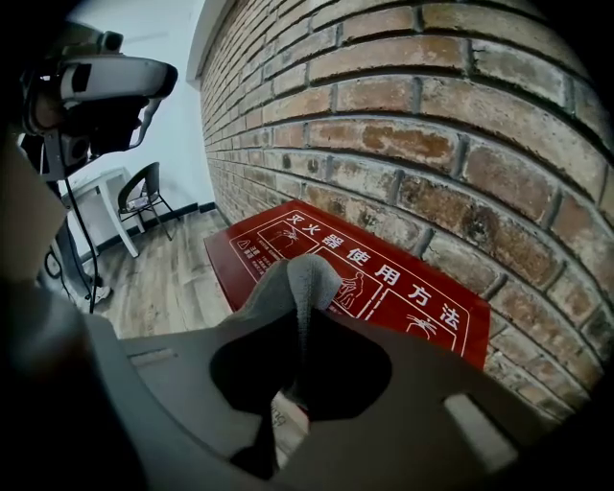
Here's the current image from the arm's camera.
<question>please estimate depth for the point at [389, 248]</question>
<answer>6.7 inches</answer>
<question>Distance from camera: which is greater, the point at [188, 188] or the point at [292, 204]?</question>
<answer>The point at [188, 188]</answer>
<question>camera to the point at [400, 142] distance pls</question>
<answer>5.4 inches</answer>
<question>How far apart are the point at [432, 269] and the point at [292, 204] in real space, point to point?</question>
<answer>9.6 inches</answer>
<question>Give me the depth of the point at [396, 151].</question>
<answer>5.7 inches</answer>
